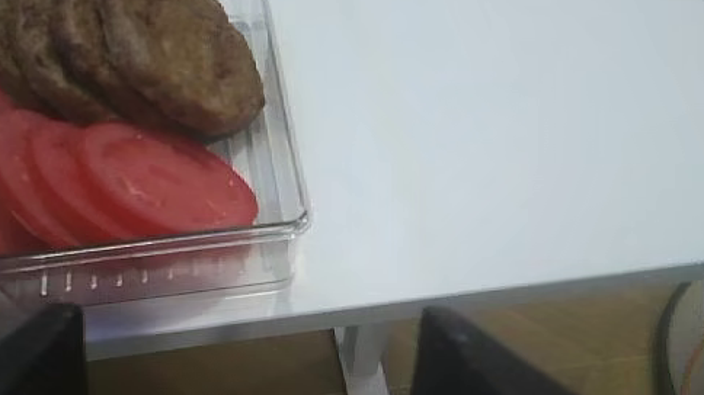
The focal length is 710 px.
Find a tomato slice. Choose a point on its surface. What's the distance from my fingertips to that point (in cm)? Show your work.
Where the fingertips would meet: at (250, 357), depth ≈ 12.2 cm
Tomato slice: at (163, 183), depth ≈ 29.9 cm
Ahead = object depth - fingertip depth = 29.9 - 12.2 = 17.7 cm
Right of the fingertips ≈ -3.7 cm
Down from the fingertips ≈ -3.7 cm
Straight-line distance = sqrt(ahead^2 + right^2 + down^2) = sqrt(17.7^2 + (-3.7)^2 + (-3.7)^2) = 18.5 cm
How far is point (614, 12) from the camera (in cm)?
39.9
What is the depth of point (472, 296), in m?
0.305
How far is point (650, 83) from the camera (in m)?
0.367
